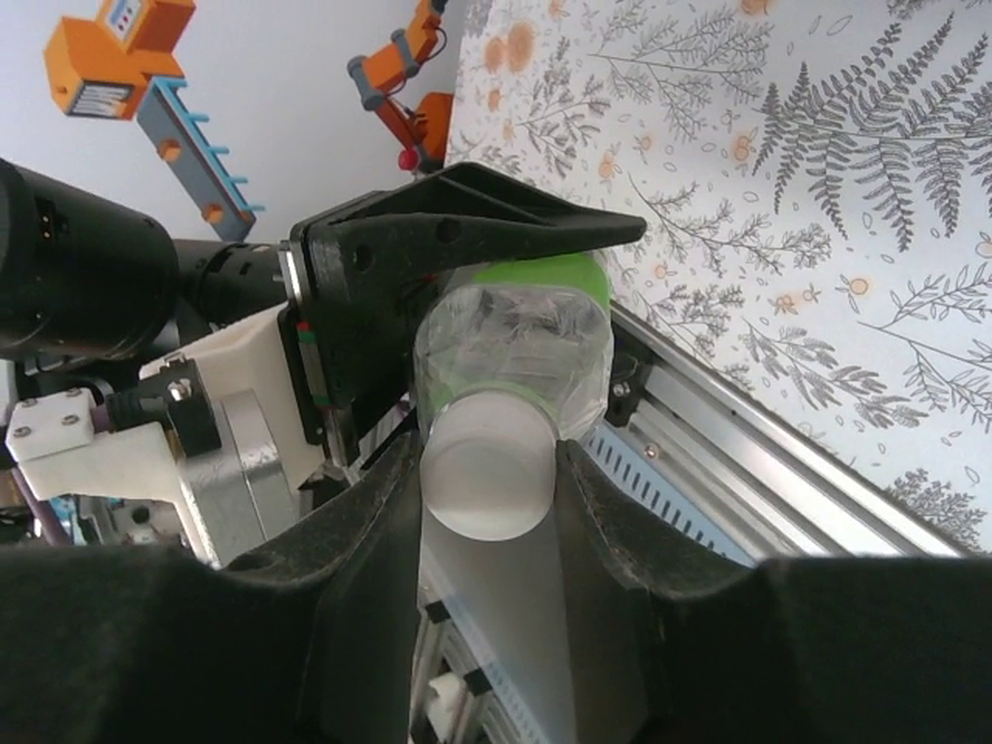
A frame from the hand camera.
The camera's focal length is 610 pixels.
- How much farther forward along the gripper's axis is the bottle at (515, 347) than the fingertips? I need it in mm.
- About 33mm.
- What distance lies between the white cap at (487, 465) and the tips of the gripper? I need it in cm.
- 1.0cm, roughly.
